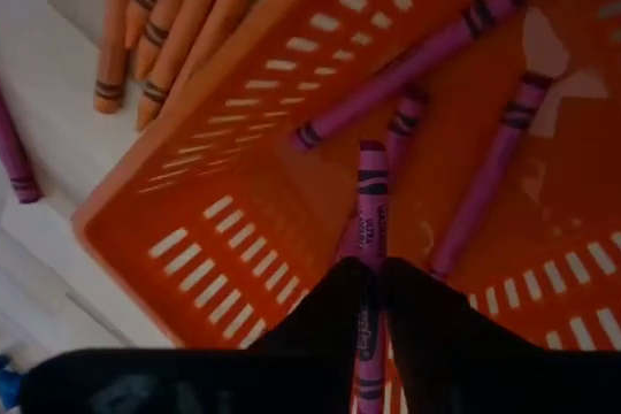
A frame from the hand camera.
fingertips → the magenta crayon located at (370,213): 23 millimeters.
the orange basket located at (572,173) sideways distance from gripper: Right by 61 millimeters.
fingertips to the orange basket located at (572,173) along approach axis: 17 millimeters.
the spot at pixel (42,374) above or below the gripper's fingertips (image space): Below.
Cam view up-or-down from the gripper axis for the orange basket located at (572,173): Up.
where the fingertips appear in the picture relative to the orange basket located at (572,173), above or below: Below.
